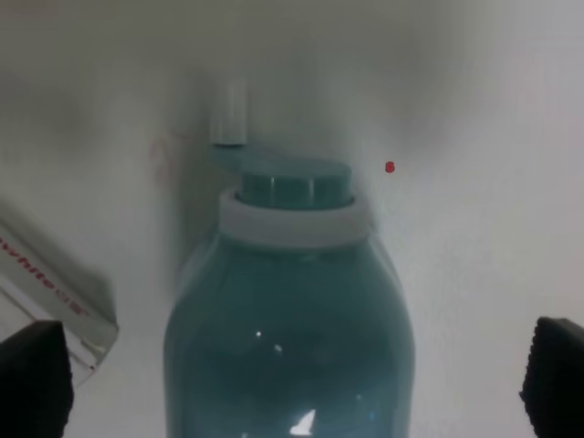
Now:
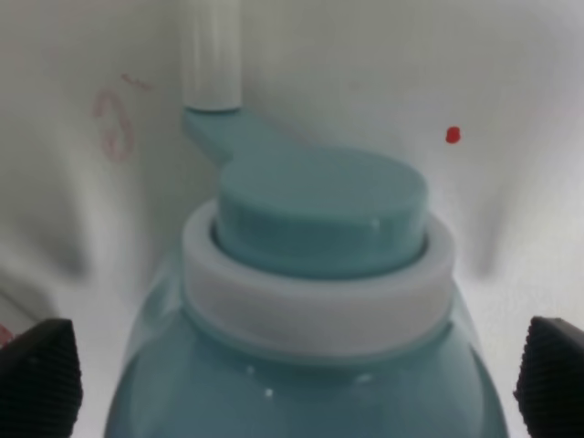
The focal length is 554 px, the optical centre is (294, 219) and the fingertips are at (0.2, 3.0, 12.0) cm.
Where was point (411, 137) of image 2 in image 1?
[361, 168]
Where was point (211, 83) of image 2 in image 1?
[229, 129]
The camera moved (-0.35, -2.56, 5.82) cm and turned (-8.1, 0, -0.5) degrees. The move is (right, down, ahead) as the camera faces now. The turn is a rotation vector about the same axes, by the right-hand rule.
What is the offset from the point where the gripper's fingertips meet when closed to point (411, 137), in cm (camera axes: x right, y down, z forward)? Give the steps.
Match in image 1: (361, 168)
Lens distortion: small
Without the rotation = (361, 168) rotated by (8.1, 0, 0.5) degrees = (363, 88)
Parallax in y = 88 - 137 = -49 px
Pixels from centre = 88 - 219 = -131 px
Depth = (focal length · move down - pixels from centre · move ahead) / parallax = (554 · (-2.56) - (-131) · 5.82) / (-49) = (-1418.24 - (-762.42)) / (-49) = -655.82 / (-49) = 13.4 cm
Right of the camera = (x - centre x) · depth / focal length = (411 - 294) · 13.4 / 554 = 2.8 cm
Down from the camera = (y - centre y) · depth / focal length = (137 - 219) · 13.4 / 554 = -2.0 cm
Offset = (right, down, depth) - fingertips = (2.8, -2.0, 13.4) - (0.2, 3.0, 12.0) = (2.6, -5.0, 1.4) cm
Would the fingertips close on that exact spot? no
